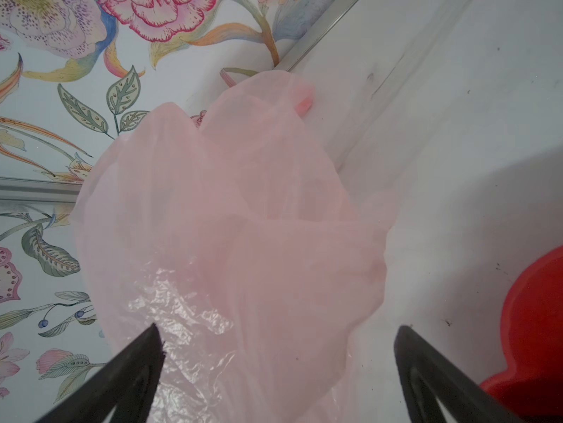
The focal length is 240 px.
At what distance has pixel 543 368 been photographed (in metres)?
0.118

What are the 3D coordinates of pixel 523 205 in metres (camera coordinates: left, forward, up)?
(-0.153, 0.151, 0.003)

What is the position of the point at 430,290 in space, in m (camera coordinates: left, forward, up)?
(-0.114, 0.184, -0.056)

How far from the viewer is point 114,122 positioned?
14.32 inches

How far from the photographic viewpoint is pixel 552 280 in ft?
0.367

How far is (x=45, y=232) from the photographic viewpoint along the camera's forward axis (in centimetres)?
44.1

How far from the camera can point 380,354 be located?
208 millimetres

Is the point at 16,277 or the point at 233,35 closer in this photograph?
the point at 233,35

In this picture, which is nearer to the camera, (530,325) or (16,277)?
(530,325)

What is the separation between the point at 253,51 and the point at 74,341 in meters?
0.548

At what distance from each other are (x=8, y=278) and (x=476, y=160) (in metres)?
0.650

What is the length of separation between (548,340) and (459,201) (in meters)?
0.086

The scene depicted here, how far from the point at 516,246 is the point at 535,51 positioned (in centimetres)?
11.7

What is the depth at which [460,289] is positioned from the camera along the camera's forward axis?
171 millimetres

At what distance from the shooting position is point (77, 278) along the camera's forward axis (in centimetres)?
45.4

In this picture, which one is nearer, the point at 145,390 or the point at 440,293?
the point at 145,390

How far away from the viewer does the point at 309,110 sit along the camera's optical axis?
0.269 meters
